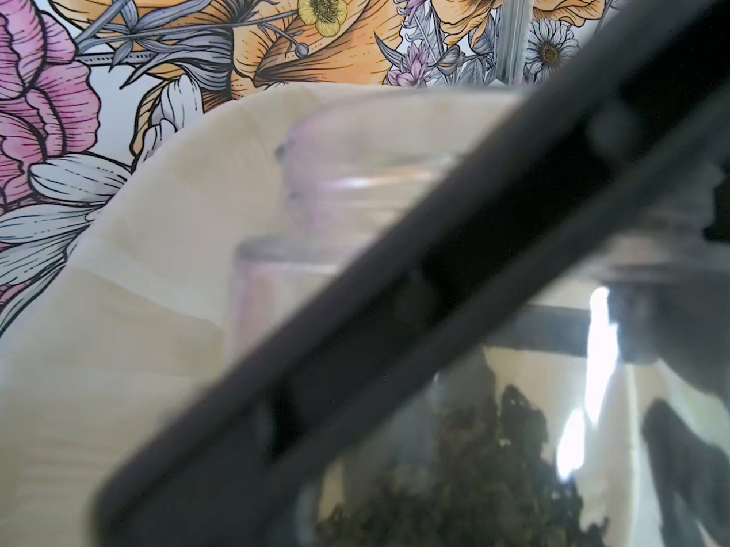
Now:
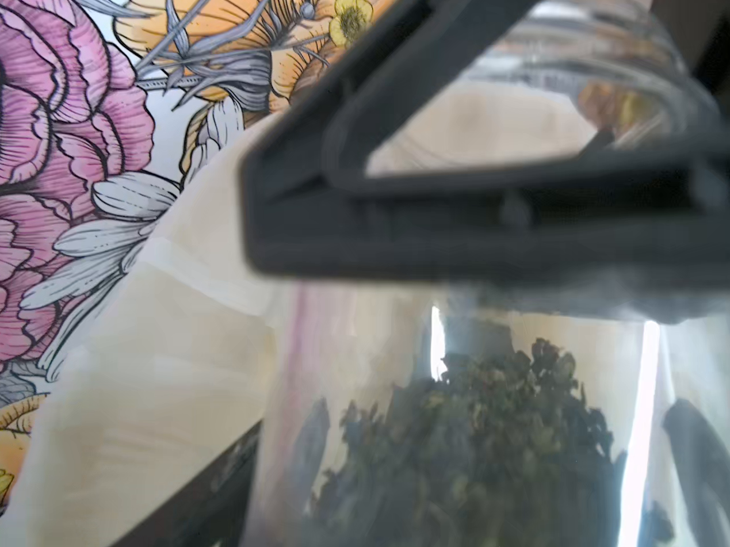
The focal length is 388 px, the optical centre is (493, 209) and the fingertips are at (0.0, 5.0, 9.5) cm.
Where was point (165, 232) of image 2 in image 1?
[103, 230]
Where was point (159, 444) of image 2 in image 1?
[93, 462]
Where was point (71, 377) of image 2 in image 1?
out of view
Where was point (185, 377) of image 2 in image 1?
[125, 386]
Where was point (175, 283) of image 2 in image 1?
[111, 286]
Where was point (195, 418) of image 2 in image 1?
[135, 432]
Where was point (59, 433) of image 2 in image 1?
out of view
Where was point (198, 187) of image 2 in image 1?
[144, 179]
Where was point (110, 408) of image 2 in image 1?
[33, 426]
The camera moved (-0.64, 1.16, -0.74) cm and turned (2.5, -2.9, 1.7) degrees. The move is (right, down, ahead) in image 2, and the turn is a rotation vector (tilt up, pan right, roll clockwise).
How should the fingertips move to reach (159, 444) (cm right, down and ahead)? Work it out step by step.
Same point in image 1: (93, 462)
Lens distortion: small
Without the rotation = (93, 462) rotated by (-2.5, 2.9, -1.7) degrees = (128, 485)
Shift in y = 485 - 444 = 41 px
Pixels from centre = 485 - 209 = 276 px
Depth = (focal length * move down - pixels from centre * move ahead) / shift = (388 * 1.16 - 276 * (-0.74)) / 41 = (450.08 - (-204.24)) / 41 = 654.32 / 41 = 16.0 cm
Right of the camera ≈ -13.8 cm
Down from the camera ≈ 9.2 cm
From the fingertips = (right, down, depth) - fingertips = (-13.8, 9.2, 16.0) - (0.0, 5.0, 9.5) = (-13.8, 4.2, 6.5) cm
Between the fingers? no
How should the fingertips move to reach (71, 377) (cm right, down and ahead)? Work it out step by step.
Same point in image 1: out of view, so can't triangulate
Estimated depth ≈ 15.0 cm
Right of the camera ≈ -16.3 cm
Down from the camera ≈ 6.2 cm
From the fingertips = (right, down, depth) - fingertips = (-16.3, 6.2, 15.0) - (0.0, 5.0, 9.5) = (-16.3, 1.2, 5.5) cm
Between the fingers? no
